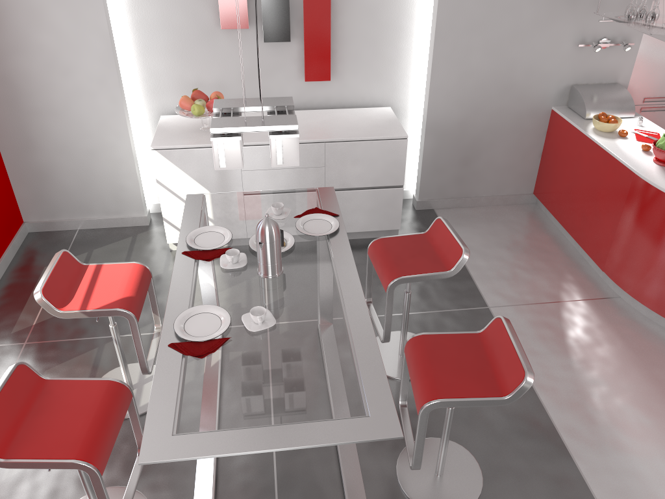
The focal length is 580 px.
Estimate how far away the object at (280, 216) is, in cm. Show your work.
Endpoints: (266, 212), (289, 212)
True size ≈ 12.1 cm
Apparent size = 289 - 266 = 23 px
Depth = focal length · true size / apparent size = 580 · 12.1 / 23 = 305.1 cm
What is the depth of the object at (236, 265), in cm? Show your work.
Endpoints: (219, 262), (247, 260)
True size ≈ 12.2 cm
Apparent size = √((247 - 219)² + (262 - 260)²) = 28 px
Depth = focal length · true size / apparent size = 580 · 12.2 / 28 = 252.7 cm
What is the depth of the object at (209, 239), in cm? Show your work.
Endpoints: (186, 238), (232, 236)
True size ≈ 21.7 cm
Apparent size = √((232 - 186)² + (238 - 236)²) = 46 px
Depth = focal length · true size / apparent size = 580 · 21.7 / 46 = 273.6 cm
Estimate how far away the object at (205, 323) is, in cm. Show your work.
Endpoints: (174, 329), (230, 316)
True size ≈ 22.2 cm
Apparent size = √((230 - 174)² + (329 - 316)²) = 57 px
Depth = focal length · true size / apparent size = 580 · 22.2 / 57 = 225.9 cm
